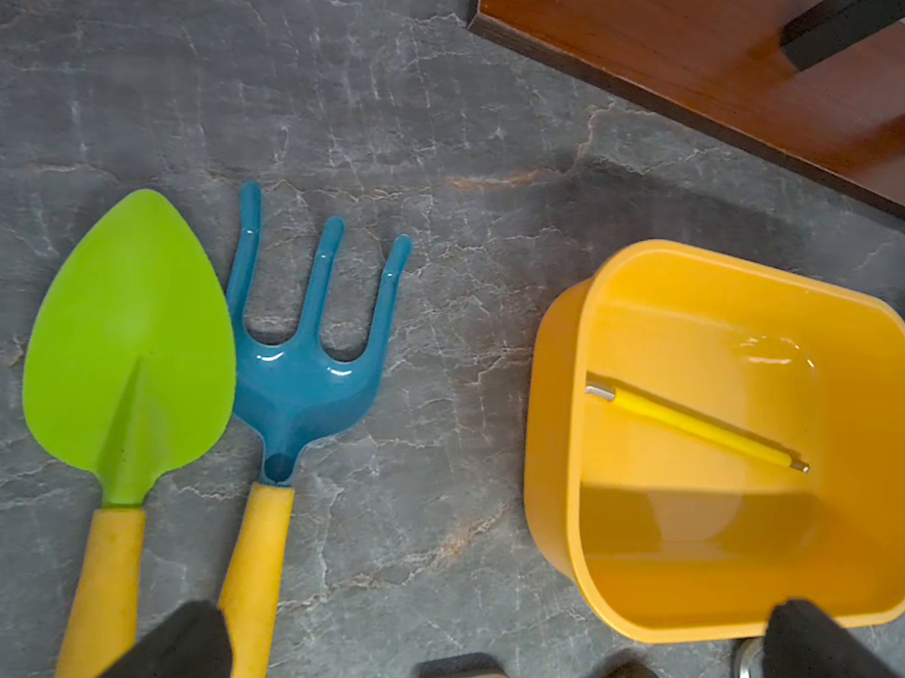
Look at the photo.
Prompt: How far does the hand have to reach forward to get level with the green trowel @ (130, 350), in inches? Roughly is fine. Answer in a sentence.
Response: Along the tool axis, the green trowel @ (130, 350) sits beyond the tool tip by 5 in.

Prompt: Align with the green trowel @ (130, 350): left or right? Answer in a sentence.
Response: The side of the gripper that the green trowel @ (130, 350) is on is the left.

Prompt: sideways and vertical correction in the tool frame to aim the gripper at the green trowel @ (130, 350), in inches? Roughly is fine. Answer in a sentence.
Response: Aligning the claw with the green trowel @ (130, 350) in the gripper frame takes 5 in left and 1 in down.

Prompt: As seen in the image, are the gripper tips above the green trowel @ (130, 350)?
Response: No.

